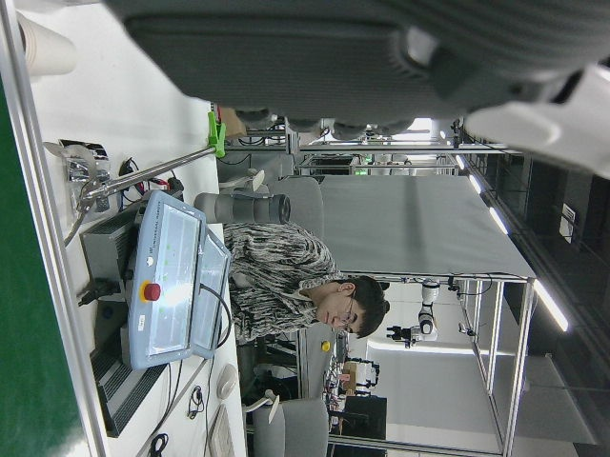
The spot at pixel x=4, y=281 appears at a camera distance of 253 millimetres.
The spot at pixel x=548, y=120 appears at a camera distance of 90 millimetres.
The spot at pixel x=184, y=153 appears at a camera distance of 1008 millimetres.
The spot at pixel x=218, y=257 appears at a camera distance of 1064 millimetres.
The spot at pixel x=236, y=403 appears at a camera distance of 1366 millimetres.
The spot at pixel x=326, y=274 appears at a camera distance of 1543 millimetres.
